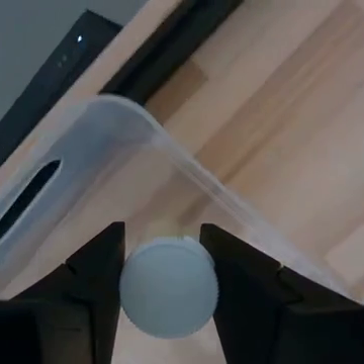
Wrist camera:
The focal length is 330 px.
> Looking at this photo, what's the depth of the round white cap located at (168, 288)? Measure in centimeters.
That's 7.7 centimeters.
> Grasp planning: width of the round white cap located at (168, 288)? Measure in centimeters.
That'd be about 2.3 centimeters.
